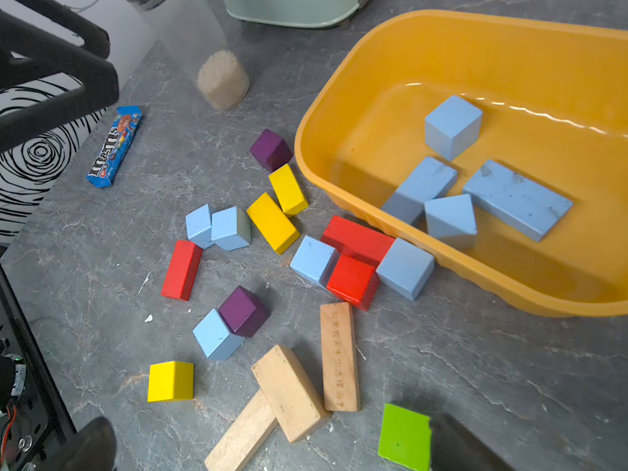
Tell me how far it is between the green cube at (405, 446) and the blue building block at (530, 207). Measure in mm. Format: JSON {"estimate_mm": 172}
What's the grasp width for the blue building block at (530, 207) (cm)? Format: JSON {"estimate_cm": 3.2}
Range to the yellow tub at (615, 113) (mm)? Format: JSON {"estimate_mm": 223}
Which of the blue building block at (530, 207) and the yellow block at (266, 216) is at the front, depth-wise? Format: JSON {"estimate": "blue building block"}
